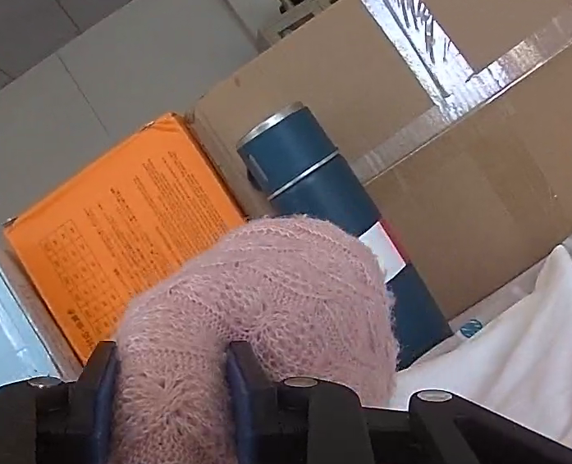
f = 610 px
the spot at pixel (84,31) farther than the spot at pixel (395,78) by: 346.0 centimetres
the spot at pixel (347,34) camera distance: 49.4 centimetres
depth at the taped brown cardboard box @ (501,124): 48.9 centimetres
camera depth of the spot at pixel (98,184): 51.3 centimetres
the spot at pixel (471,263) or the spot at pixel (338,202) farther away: the spot at pixel (471,263)
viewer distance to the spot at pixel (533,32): 47.6 centimetres
